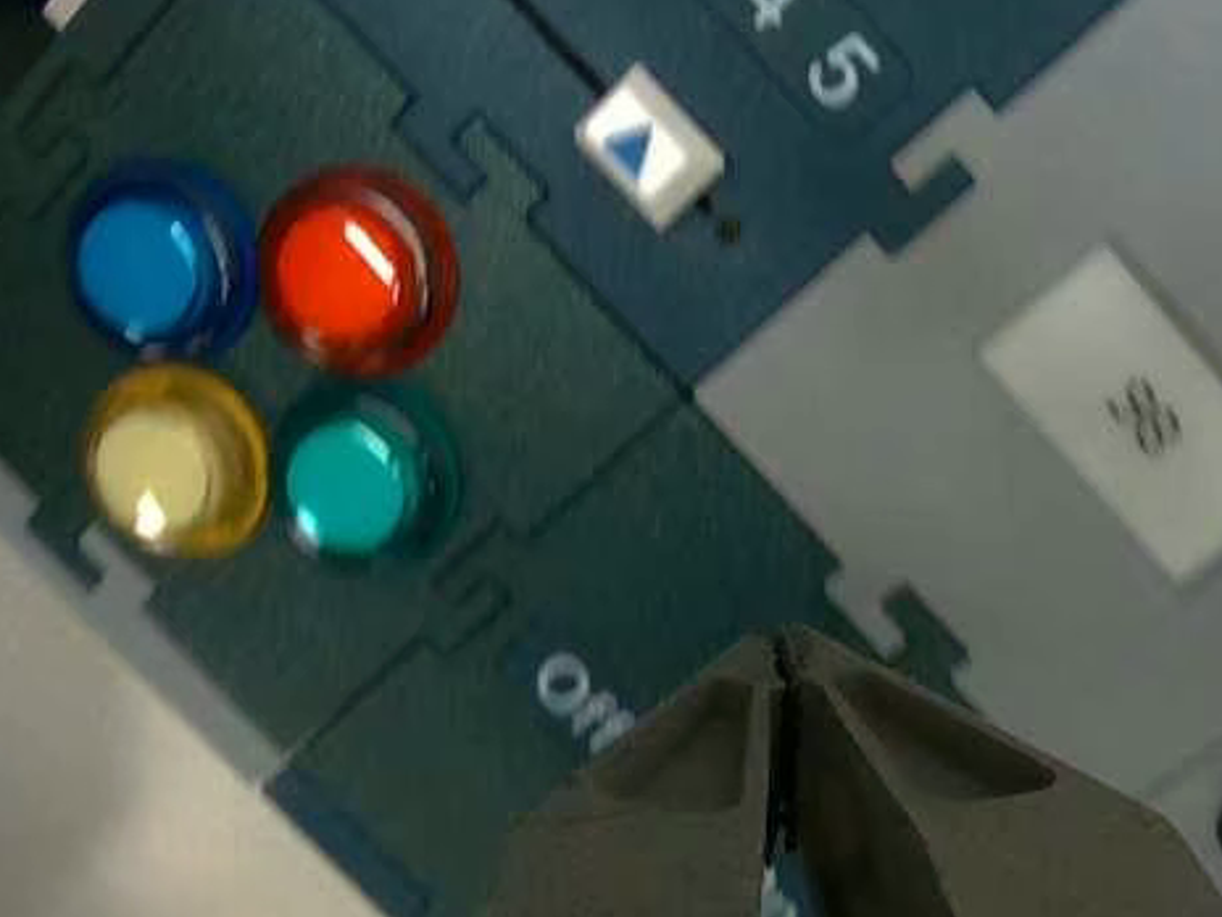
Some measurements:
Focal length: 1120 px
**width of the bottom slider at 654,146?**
approx. 1.9 cm

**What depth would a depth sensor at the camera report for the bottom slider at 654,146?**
approx. 15.6 cm

